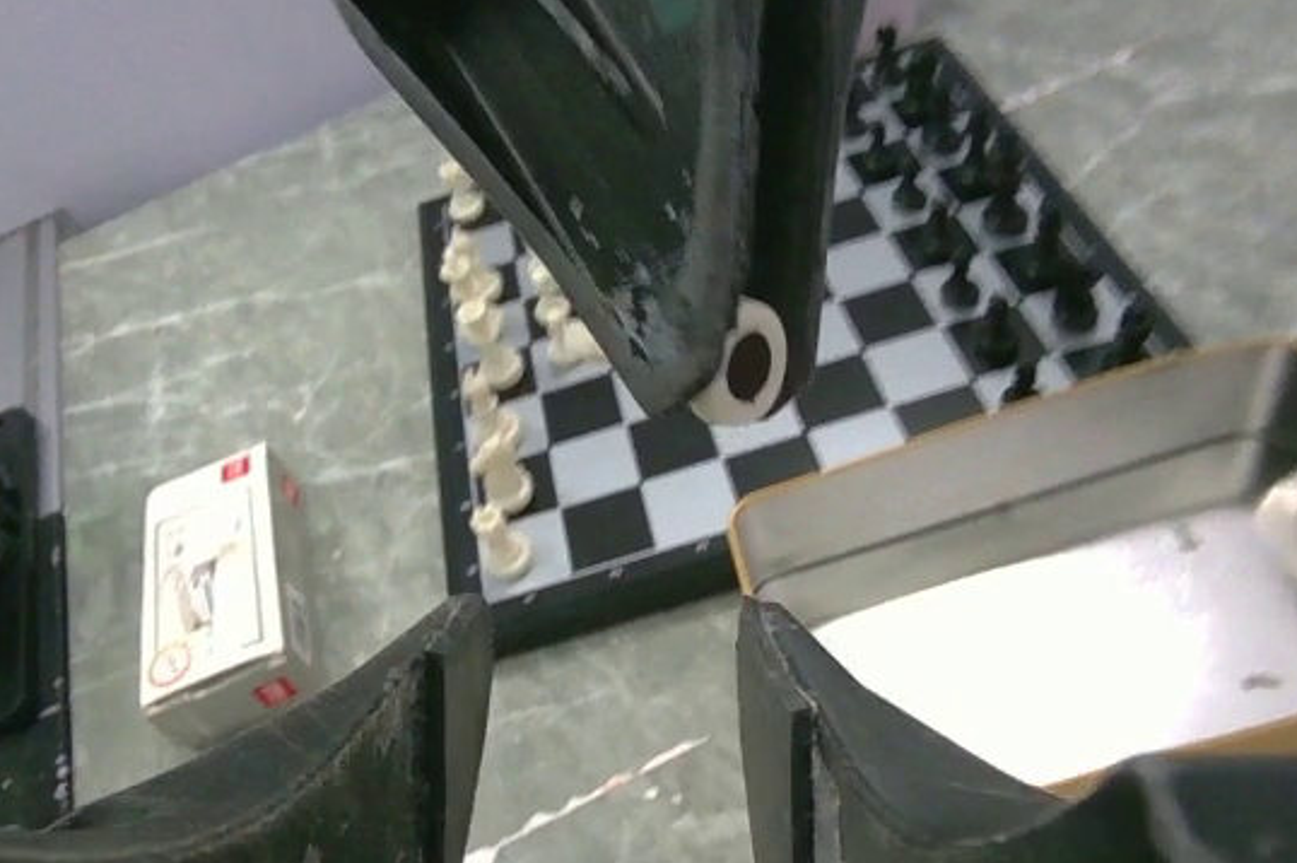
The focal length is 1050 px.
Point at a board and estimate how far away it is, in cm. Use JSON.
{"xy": [644, 478], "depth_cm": 39.2}
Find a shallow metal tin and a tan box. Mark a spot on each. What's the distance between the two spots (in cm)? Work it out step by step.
Shallow metal tin: at (1163, 562), depth ≈ 33.6 cm
Tan box: at (225, 666), depth ≈ 36.0 cm
Difference across the image ≈ 31.5 cm
Depth difference = 36.0 - 33.6 = 2.4 cm
Distance = √(difference across the image² + depth difference²) = √(31.5² + 2.4²) = 31.6 cm
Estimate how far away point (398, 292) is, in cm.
53.0
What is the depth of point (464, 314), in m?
0.45
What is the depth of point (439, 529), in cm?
42.3
